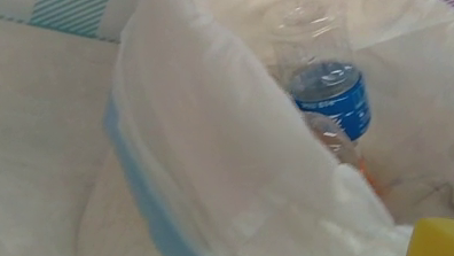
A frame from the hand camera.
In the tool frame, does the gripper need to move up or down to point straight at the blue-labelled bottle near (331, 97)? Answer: down
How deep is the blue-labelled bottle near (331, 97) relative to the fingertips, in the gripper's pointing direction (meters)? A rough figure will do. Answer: 0.25
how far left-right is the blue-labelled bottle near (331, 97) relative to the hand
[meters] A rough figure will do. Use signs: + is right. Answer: 0.12
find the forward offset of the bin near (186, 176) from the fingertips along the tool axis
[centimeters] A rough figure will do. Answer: 9
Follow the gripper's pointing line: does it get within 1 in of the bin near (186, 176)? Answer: no
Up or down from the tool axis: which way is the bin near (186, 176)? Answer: down
